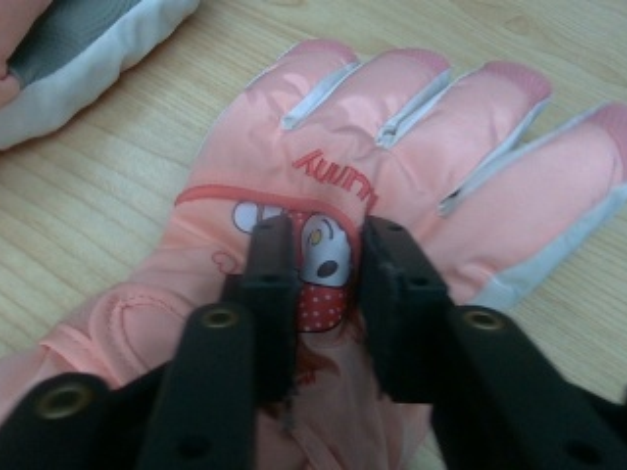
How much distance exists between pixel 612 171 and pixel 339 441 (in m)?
0.101

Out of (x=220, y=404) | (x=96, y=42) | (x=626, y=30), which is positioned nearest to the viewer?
(x=220, y=404)

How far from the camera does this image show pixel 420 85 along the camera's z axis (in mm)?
134

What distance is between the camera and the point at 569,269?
0.521ft

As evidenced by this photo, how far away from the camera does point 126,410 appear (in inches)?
2.31

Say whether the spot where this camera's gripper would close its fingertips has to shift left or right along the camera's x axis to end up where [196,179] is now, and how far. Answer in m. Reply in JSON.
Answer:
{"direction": "left", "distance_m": 0.033}

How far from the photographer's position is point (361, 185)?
0.111 m

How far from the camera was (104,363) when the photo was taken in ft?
0.267

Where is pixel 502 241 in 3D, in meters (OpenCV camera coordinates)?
(0.047, 0.002, 0.110)

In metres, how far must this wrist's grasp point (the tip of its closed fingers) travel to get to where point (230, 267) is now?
0.024

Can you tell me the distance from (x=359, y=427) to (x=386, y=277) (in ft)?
0.110

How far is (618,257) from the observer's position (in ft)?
0.546

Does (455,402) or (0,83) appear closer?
(455,402)

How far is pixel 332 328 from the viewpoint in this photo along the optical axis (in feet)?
0.317

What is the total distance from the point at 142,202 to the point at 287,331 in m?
0.081

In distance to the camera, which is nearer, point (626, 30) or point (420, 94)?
point (420, 94)

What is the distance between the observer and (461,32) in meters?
0.199

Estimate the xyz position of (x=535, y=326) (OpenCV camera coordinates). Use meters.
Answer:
(0.073, 0.030, 0.145)

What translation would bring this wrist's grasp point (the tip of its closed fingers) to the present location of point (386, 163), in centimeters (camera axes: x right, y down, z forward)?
(1.9, -2.6, 0.4)

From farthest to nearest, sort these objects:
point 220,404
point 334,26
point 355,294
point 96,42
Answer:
point 334,26 > point 96,42 > point 355,294 > point 220,404

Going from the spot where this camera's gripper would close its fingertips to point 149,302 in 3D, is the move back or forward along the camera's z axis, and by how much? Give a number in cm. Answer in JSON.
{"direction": "back", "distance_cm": 2.4}

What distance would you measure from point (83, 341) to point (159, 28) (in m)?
0.111

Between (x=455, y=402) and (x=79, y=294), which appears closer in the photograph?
(x=455, y=402)

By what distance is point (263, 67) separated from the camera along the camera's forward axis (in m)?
0.164

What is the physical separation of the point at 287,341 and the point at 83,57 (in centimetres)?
11.0

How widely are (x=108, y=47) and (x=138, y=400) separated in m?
0.116

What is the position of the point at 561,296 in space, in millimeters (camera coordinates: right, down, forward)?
(85, 21, 153)
